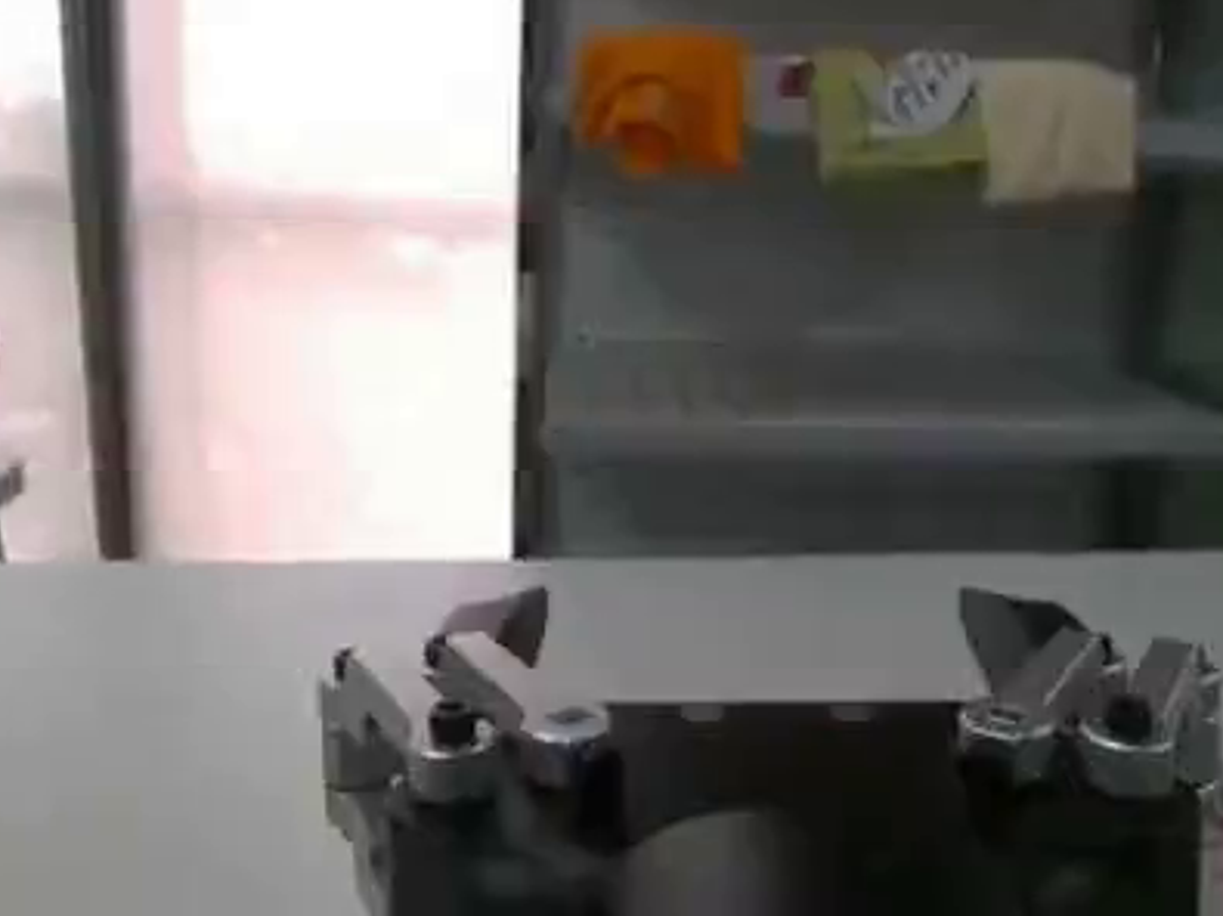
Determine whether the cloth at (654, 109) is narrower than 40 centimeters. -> yes
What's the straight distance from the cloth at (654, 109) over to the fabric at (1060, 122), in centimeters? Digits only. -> 46.1
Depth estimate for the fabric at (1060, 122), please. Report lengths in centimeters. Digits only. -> 114.2
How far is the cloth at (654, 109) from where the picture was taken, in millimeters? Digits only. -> 1053
